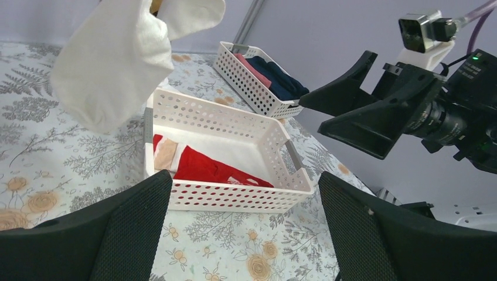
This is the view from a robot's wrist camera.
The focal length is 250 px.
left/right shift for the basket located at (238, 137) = left 2.4 cm
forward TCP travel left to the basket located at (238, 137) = 30.7 cm
